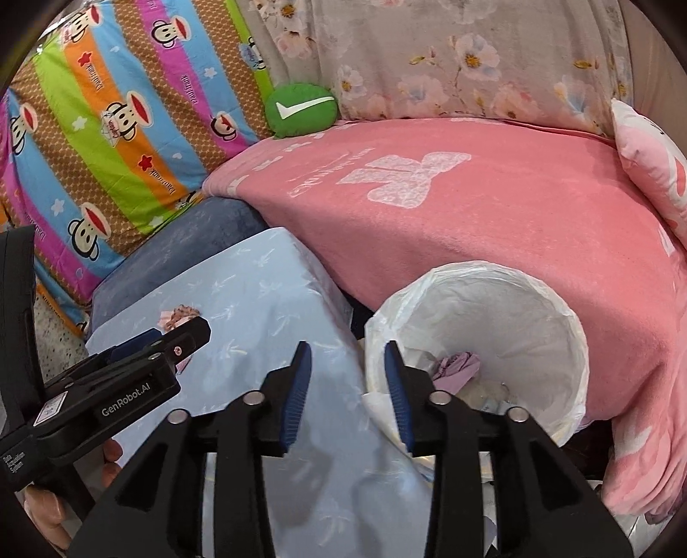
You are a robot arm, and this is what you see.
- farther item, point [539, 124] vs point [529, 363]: Point [539, 124]
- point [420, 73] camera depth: 70.3 cm
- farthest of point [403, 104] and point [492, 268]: Point [403, 104]
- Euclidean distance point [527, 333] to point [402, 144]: 57.2 cm
